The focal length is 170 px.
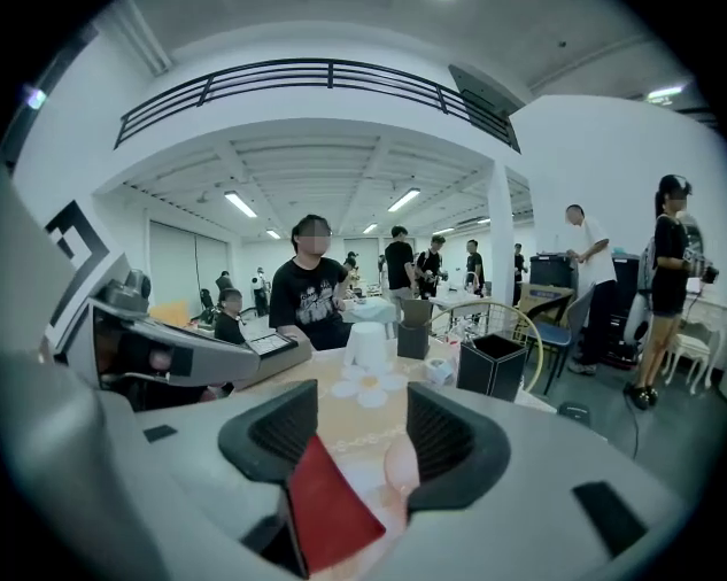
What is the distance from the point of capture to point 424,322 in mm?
475

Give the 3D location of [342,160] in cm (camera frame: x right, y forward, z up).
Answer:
(-29.6, 212.6, 185.3)

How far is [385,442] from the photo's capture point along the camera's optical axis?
0.212 metres

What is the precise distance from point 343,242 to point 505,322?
4266 mm

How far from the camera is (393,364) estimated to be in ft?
1.446

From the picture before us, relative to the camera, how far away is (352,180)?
8.901ft

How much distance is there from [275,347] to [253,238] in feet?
17.935

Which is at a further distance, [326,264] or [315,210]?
[315,210]

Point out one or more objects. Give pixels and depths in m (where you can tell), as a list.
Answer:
- cup (366, 346): 0.439 m
- red tray (331, 513)

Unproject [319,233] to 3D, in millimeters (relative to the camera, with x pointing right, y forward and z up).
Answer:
(-230, 878, 300)

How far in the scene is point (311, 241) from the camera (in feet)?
2.838

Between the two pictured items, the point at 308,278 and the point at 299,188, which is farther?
the point at 299,188

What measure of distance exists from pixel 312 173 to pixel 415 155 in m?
1.569

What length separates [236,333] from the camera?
1.190 metres

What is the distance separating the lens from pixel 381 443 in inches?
8.29

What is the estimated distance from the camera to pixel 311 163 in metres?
2.112

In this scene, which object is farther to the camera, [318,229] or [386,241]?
[386,241]

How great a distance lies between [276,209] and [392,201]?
8.593ft
